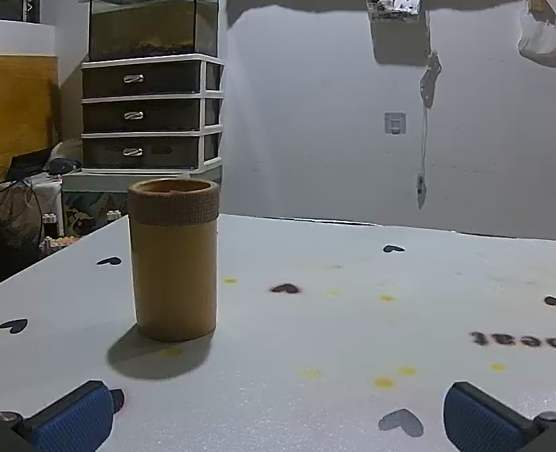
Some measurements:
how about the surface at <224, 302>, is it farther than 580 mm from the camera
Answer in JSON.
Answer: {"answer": false}
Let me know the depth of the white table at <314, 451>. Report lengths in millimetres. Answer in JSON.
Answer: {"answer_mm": 260}
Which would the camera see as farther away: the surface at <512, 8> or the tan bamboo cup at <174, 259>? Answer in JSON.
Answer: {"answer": "surface at <512, 8>"}
